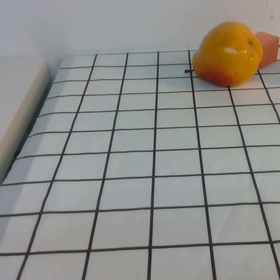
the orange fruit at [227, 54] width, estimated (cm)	8
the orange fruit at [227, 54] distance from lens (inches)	17
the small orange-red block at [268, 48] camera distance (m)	0.52
